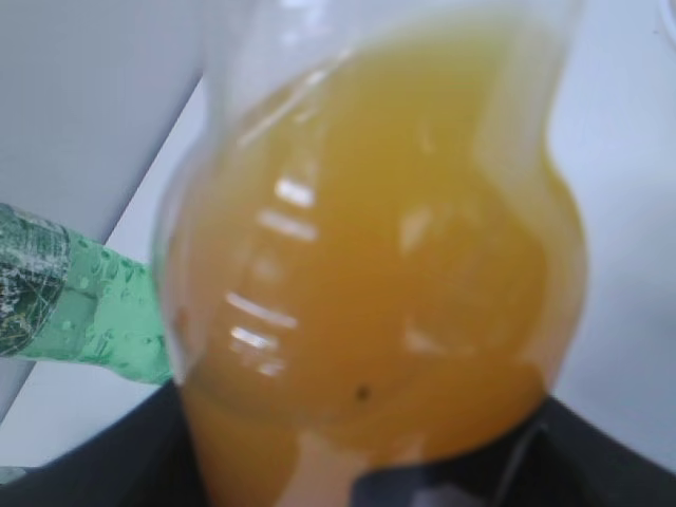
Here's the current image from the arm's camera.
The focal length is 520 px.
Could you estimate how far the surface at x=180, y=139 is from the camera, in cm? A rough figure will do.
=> That's 37 centimetres.
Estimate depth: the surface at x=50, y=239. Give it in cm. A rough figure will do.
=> Roughly 21 centimetres from the viewpoint.
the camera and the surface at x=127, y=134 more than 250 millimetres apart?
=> yes
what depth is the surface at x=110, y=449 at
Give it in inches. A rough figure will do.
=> 3 inches or so.
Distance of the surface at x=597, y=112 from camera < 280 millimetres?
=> yes
